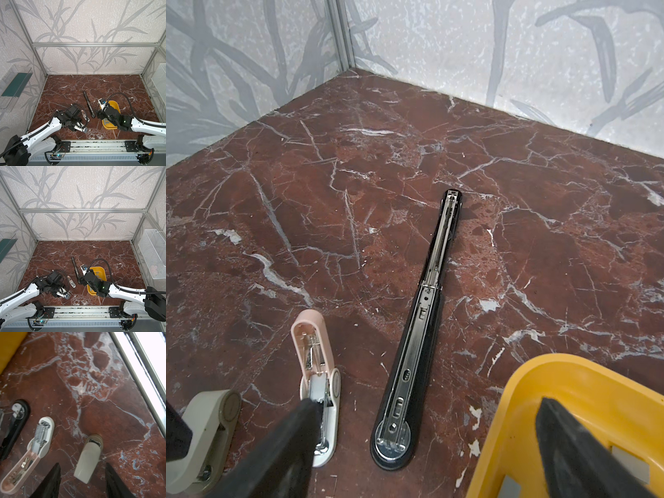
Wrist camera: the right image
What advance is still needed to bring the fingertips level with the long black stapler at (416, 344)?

12.7 cm

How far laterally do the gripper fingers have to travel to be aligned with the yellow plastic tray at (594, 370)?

right by 12.3 cm

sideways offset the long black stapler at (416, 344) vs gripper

left by 0.5 cm

